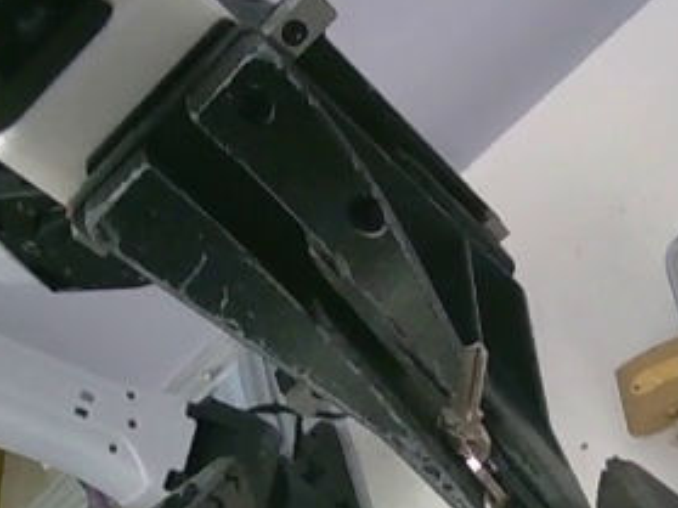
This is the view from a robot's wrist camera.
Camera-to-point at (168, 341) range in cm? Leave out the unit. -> 92.3
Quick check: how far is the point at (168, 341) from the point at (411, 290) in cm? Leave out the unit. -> 74.2
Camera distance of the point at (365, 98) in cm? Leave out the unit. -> 23.5
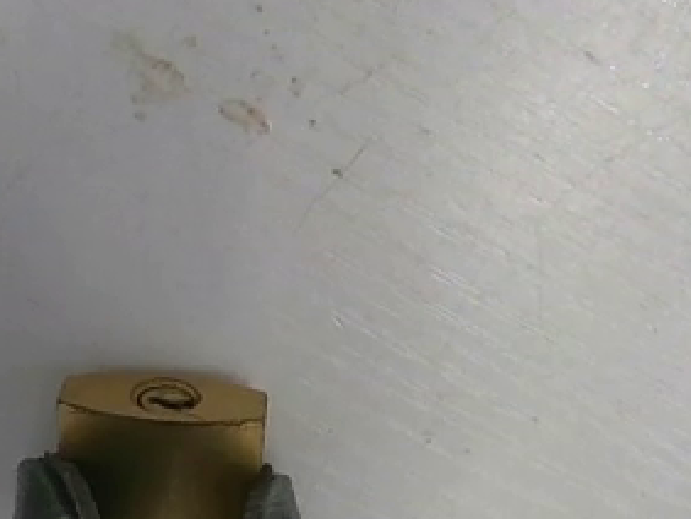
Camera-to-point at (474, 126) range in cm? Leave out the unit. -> 13.4
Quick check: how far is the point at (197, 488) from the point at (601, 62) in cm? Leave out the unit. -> 7.7
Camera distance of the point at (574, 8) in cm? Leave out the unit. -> 13.0
